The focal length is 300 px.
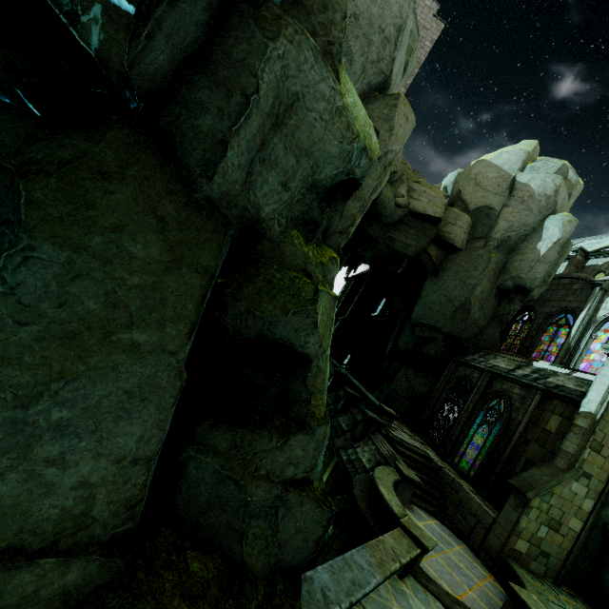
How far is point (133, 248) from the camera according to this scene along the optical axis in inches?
133

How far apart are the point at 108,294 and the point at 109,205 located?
0.97 m

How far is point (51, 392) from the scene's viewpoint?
2871mm

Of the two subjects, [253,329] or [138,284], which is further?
[253,329]

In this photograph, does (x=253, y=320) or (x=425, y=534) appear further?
(x=425, y=534)

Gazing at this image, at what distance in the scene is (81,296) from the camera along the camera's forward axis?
120 inches

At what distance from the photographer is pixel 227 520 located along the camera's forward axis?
4.01 metres

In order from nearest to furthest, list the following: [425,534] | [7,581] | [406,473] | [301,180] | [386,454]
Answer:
1. [7,581]
2. [301,180]
3. [425,534]
4. [406,473]
5. [386,454]

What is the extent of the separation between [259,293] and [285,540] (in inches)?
142

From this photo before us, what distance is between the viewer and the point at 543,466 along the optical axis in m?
11.8

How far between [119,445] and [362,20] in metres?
11.8

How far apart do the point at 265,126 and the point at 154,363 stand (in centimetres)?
356

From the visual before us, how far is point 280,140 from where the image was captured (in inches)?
185

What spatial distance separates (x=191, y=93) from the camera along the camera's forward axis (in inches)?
154

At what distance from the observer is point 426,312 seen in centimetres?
2167

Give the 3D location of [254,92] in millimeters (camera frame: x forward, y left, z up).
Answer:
(3887, 638, 2702)

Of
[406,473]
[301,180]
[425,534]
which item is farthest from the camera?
[406,473]

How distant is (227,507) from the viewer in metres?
4.00

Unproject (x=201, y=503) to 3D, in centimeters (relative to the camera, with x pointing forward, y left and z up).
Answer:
(406, 138, -266)

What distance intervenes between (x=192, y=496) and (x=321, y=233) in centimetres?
574

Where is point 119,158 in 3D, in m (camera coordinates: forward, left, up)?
(3.45, 2.10, 1.66)

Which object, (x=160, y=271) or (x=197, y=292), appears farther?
(x=197, y=292)

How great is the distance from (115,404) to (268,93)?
4307mm
